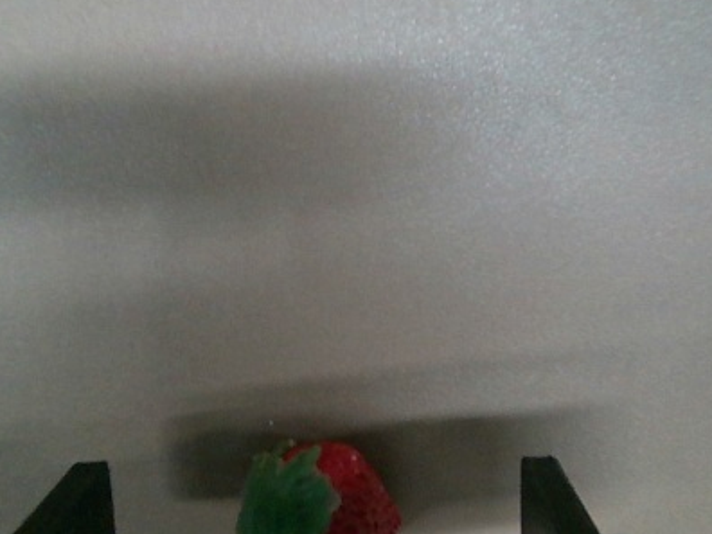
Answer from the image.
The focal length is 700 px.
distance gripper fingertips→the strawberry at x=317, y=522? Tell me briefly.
roughly 0.9 inches

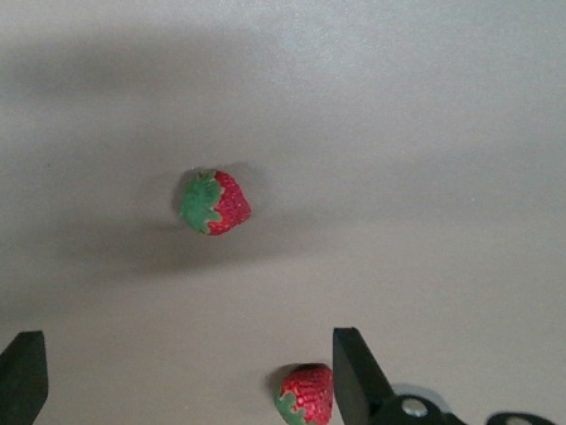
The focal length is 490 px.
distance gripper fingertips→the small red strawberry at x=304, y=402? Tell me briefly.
roughly 5.2 inches

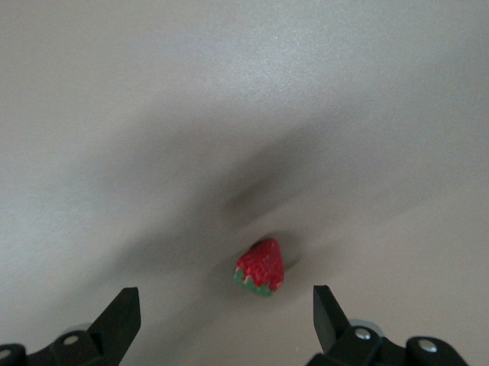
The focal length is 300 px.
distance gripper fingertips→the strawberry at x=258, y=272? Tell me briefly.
roughly 1.0 inches

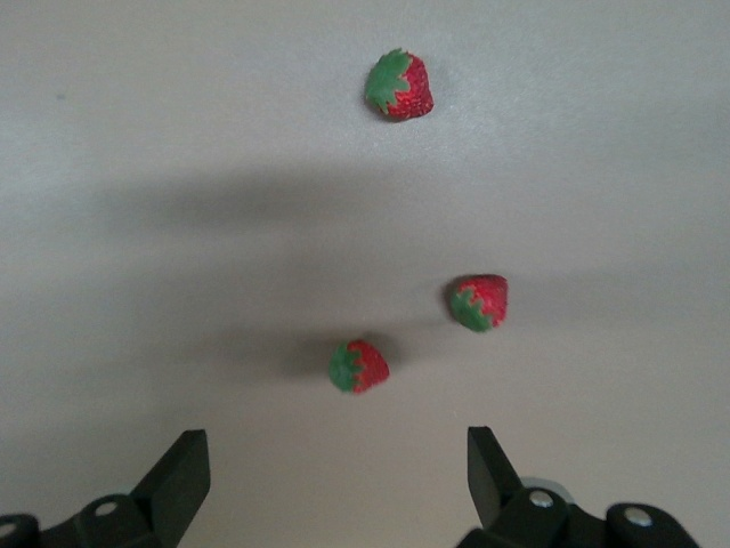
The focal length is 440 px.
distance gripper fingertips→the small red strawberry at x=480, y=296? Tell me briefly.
roughly 4.6 inches

